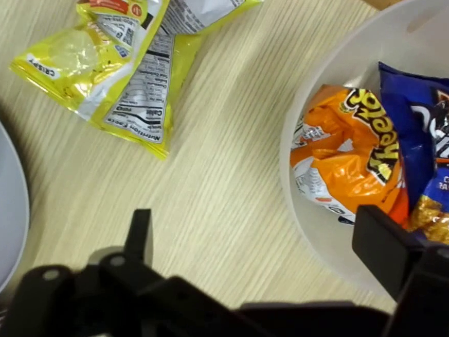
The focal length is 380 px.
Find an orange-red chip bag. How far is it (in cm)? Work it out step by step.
Pixel: (345, 158)
Edge pixels: (347, 219), (354, 88)
Size in pixels = sqrt((354 - 347)^2 + (219 - 88)^2) = 131 px
True size: about 8.7 cm
Depth = focal length * true size / size in pixels = 380 * 8.7 / 131 = 25.2 cm
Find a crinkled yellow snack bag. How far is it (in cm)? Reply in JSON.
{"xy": [82, 63], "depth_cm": 25.7}
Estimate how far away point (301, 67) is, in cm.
30.8
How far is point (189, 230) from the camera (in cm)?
34.4
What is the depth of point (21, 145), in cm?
31.7
